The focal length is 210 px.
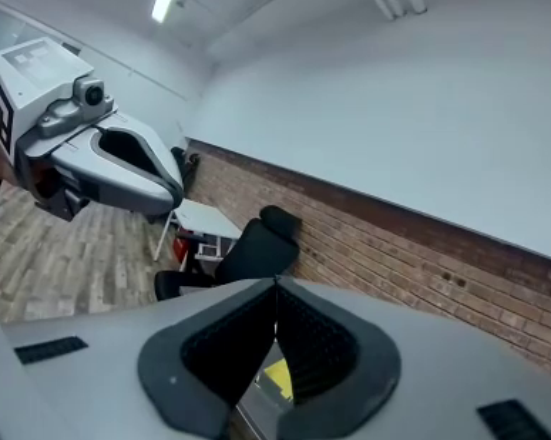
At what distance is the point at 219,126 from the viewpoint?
255.1 centimetres

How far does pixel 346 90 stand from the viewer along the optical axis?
3.908 feet

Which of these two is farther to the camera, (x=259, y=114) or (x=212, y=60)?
(x=212, y=60)

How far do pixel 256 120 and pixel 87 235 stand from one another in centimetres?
209.0

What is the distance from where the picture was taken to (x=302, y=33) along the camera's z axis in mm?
1670

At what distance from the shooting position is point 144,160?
168mm

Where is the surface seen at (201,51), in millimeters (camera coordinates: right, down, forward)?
(-1483, -3165, 3209)

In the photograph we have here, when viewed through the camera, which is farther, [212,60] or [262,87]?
[212,60]

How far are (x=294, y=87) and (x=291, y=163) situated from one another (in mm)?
736

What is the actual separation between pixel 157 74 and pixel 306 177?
3.644 meters

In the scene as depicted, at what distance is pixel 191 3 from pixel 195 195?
9.033 ft

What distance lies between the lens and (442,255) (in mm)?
841

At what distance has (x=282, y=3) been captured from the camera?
1508 mm

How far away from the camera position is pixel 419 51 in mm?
837

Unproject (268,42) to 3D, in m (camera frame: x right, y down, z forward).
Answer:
(-0.106, -2.293, 2.185)

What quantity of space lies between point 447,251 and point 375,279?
14.89 inches

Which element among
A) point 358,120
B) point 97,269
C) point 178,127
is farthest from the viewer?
point 178,127

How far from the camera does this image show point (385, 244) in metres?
1.049

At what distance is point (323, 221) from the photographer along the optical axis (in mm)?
1347

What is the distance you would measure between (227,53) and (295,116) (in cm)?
265.4

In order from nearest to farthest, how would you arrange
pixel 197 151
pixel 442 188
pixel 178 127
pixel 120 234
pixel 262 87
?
pixel 442 188, pixel 262 87, pixel 120 234, pixel 197 151, pixel 178 127

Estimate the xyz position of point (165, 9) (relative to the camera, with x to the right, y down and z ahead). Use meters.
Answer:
(-1.501, -2.660, 1.782)

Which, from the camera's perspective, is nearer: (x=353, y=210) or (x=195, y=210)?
(x=353, y=210)
